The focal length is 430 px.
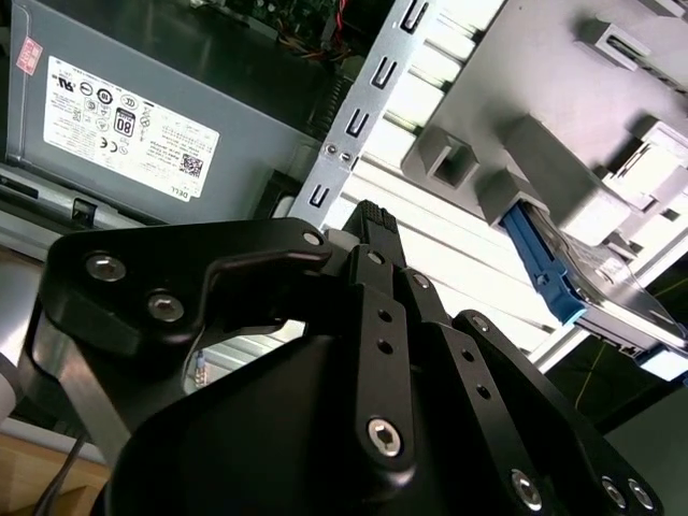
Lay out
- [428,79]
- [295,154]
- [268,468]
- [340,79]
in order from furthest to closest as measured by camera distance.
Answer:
1. [428,79]
2. [340,79]
3. [295,154]
4. [268,468]

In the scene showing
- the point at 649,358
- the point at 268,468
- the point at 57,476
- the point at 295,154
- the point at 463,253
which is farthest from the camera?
the point at 57,476

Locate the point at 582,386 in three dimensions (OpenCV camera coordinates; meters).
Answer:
(0.953, 0.520, 1.677)

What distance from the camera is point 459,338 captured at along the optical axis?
100 mm

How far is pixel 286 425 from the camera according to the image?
0.07m

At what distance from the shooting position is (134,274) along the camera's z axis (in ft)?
0.25

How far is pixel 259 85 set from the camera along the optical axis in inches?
8.47

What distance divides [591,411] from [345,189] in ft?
6.16

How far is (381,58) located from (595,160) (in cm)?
26.8

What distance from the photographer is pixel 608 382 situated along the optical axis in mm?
1656

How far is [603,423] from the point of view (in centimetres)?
179.2

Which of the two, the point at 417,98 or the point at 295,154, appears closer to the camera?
the point at 295,154

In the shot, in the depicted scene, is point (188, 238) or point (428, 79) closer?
point (188, 238)

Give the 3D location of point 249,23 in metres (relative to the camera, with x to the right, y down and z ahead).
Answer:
(-0.065, -0.163, 0.295)

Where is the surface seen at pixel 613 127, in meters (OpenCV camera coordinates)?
(0.213, -0.101, 0.331)

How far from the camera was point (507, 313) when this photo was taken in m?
0.45

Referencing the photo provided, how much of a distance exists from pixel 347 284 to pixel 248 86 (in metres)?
0.14

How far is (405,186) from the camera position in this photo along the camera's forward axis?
1.237 feet

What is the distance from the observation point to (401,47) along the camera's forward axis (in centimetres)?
15.8

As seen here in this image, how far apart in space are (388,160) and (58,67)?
0.24 m

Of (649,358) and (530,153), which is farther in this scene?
(530,153)

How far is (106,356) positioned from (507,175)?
33.8 centimetres

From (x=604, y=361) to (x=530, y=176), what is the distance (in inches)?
64.11
